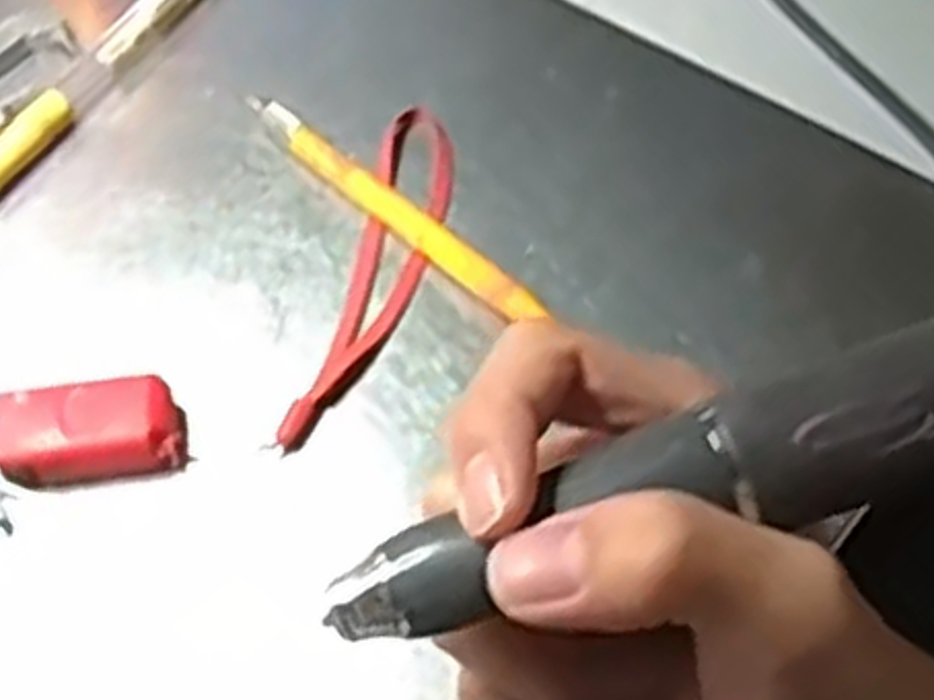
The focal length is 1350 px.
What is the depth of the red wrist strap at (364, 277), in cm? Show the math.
Edge pixels: (422, 107), (296, 450)
Actual size ≈ 9.9 cm
Size in pixels = √((422 - 296)² + (450 - 107)²) = 365 px
Depth = focal length · actual size / size in pixels = 1350 · 9.9 / 365 = 36.6 cm
